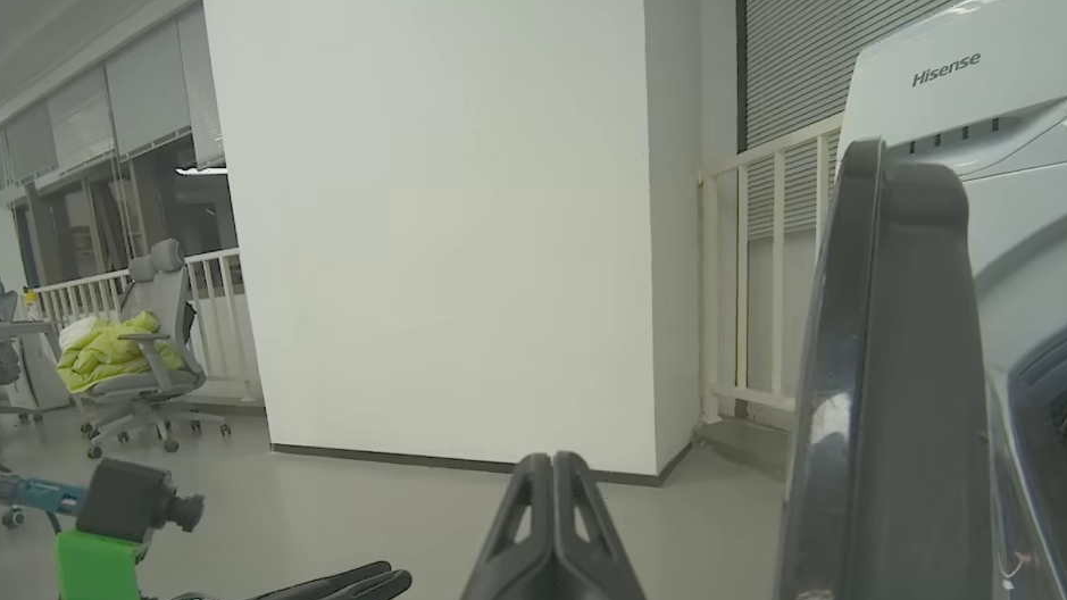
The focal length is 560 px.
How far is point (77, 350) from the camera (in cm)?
250.1
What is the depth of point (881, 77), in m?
0.421
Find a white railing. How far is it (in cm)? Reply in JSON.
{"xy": [755, 227], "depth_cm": 161.0}
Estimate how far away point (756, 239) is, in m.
1.611
